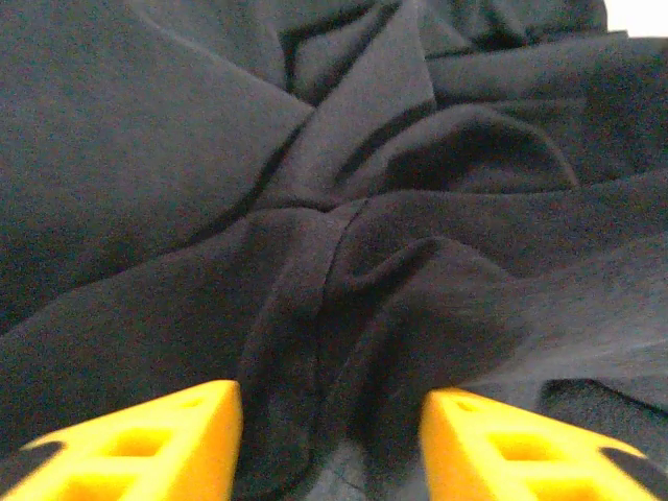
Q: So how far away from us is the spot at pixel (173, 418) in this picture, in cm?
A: About 7.3 centimetres.
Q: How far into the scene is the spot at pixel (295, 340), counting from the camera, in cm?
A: It's about 10.9 centimetres away.
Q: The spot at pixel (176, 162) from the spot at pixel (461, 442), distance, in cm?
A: 9.3 centimetres
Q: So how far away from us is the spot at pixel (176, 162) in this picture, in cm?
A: 10.9 centimetres from the camera.
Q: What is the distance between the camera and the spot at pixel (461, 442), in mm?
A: Roughly 69 millimetres.
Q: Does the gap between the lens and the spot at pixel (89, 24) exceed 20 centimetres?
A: no
